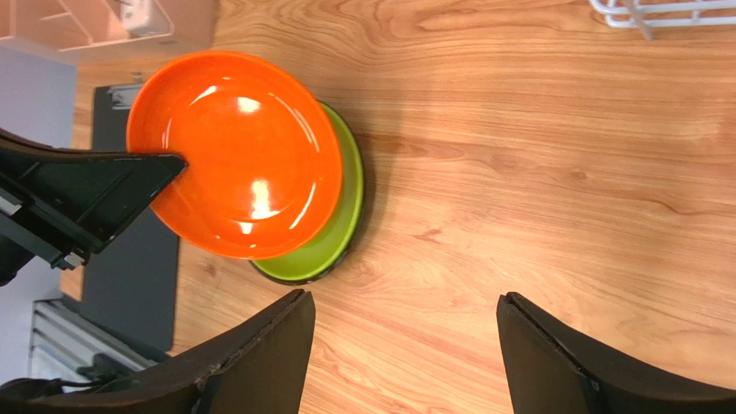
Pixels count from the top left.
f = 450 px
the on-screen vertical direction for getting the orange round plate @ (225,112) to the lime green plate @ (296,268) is down
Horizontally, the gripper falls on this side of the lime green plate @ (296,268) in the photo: right
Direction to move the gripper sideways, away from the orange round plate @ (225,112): right.
